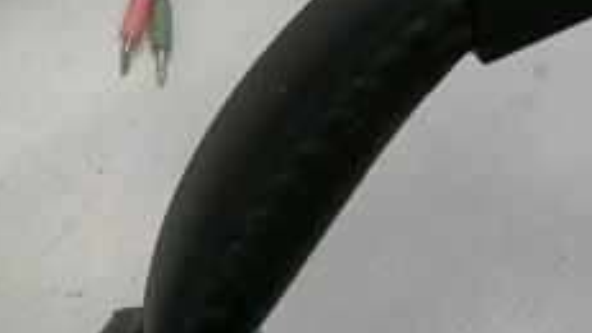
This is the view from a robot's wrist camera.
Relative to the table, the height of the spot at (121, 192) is 0.000 m.
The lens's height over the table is 0.402 m.
